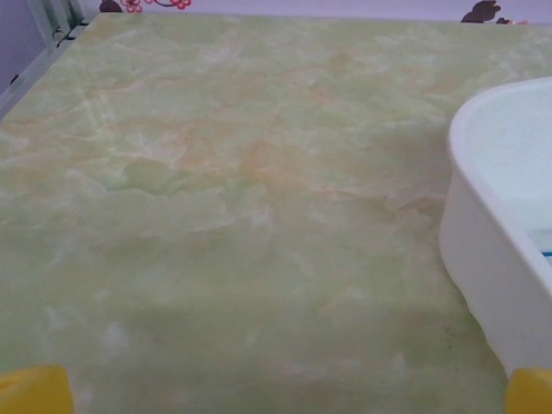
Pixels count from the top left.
the surface at column 545, row 329 distance from lens: 0.122 m.
closer one (the surface at column 35, row 151, the surface at column 533, row 207): The surface at column 533, row 207.
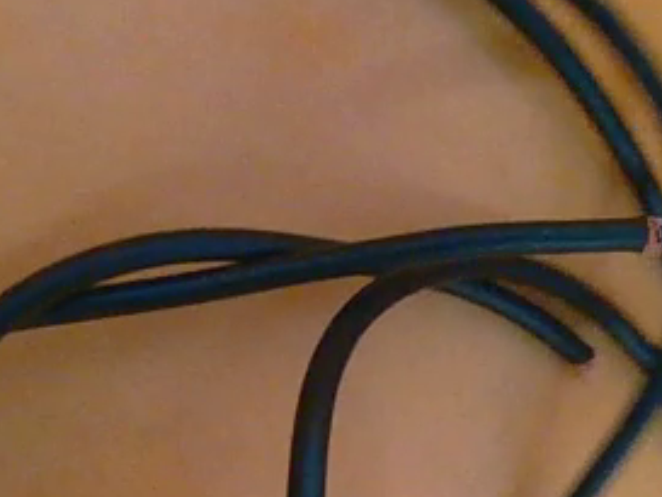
the surface at column 440, row 1 distance from lens: 0.106 m.
closer one (the surface at column 78, row 284, the surface at column 592, row 304): The surface at column 78, row 284.
